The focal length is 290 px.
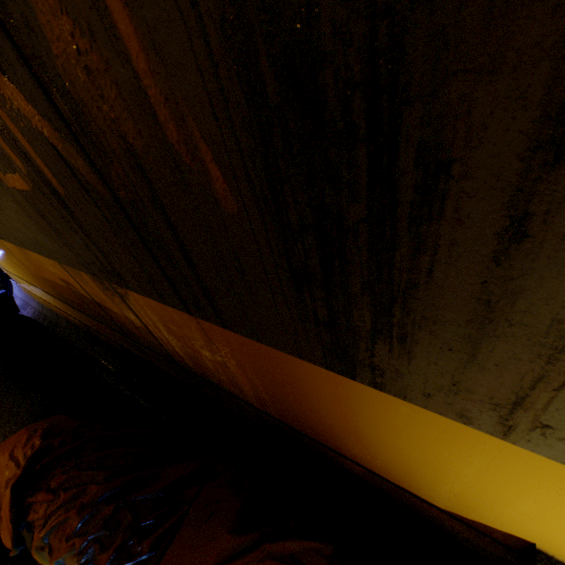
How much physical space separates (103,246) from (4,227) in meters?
1.84

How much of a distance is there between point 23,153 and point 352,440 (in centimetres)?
204

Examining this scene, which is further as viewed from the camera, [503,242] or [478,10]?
[503,242]

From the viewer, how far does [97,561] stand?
134 cm

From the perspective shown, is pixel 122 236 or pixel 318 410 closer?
pixel 122 236

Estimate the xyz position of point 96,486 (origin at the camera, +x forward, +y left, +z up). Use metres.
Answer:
(1.42, 0.92, -1.01)

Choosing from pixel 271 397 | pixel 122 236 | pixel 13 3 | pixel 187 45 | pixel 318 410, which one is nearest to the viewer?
pixel 187 45

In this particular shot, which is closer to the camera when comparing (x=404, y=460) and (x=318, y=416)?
(x=404, y=460)

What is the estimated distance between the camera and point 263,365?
1441 millimetres

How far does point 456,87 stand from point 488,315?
1.37ft

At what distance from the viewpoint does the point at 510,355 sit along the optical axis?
61 cm

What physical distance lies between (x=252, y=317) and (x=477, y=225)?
83cm

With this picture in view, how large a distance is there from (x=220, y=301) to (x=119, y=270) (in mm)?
808

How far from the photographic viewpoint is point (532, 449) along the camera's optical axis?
0.78m

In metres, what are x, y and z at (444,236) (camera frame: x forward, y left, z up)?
(0.51, -0.29, 0.08)

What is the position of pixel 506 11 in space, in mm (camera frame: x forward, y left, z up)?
(306, -240, 291)

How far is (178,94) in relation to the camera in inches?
23.6

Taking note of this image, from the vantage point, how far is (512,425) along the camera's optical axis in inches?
29.8

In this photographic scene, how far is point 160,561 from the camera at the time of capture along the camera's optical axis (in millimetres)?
1250

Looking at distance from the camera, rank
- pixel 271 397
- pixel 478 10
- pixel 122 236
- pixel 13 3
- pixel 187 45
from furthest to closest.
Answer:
pixel 271 397 → pixel 122 236 → pixel 13 3 → pixel 187 45 → pixel 478 10

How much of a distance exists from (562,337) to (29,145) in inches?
69.8

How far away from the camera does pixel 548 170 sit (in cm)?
38

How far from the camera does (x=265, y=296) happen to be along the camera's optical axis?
0.97 meters
